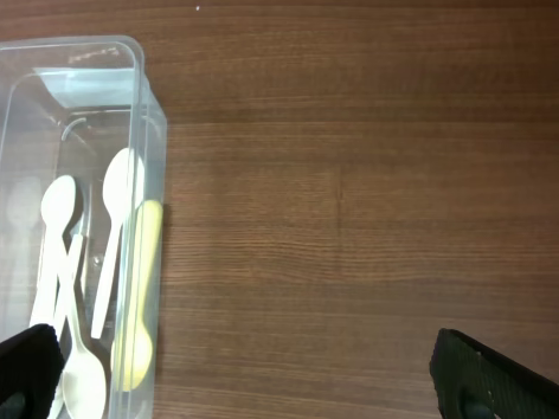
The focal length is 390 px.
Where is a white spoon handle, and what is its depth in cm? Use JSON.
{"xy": [113, 245], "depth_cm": 34.9}
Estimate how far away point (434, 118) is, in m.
0.350
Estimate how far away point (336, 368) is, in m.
0.312
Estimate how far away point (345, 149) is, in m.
0.352
